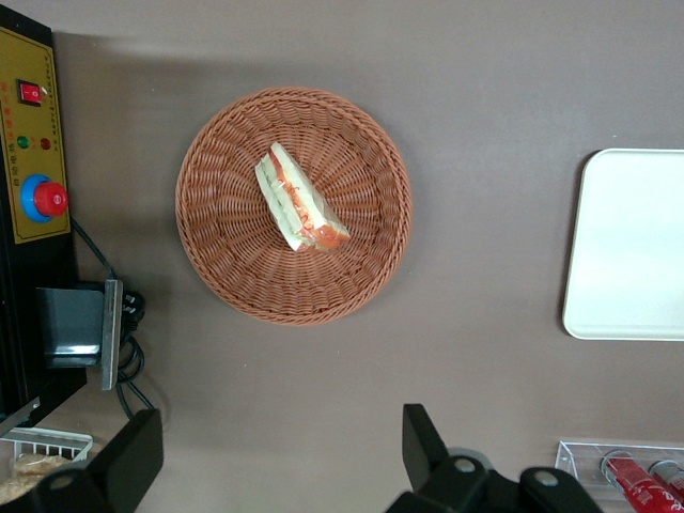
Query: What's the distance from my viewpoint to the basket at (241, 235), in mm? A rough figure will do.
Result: 562
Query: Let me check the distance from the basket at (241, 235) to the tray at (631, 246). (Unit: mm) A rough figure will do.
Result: 537
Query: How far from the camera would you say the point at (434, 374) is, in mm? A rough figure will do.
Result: 621
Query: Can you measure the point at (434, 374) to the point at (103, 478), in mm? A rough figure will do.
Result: 562
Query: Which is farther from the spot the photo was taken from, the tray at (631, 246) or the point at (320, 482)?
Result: point at (320, 482)
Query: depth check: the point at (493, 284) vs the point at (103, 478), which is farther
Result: point at (493, 284)
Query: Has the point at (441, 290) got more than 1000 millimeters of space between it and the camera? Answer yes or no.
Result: No.
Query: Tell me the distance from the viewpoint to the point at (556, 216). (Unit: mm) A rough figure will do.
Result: 564
